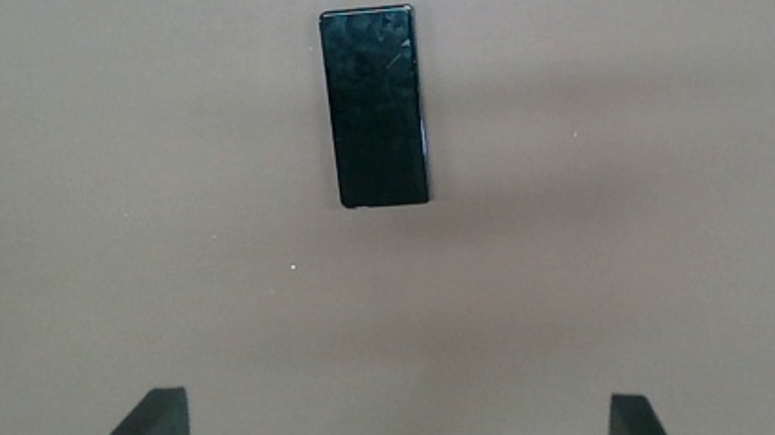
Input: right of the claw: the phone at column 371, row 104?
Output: No
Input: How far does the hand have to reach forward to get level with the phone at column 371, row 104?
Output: 40.6 centimetres
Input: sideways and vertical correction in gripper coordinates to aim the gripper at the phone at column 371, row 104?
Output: Left 4.9 centimetres and up 4.9 centimetres
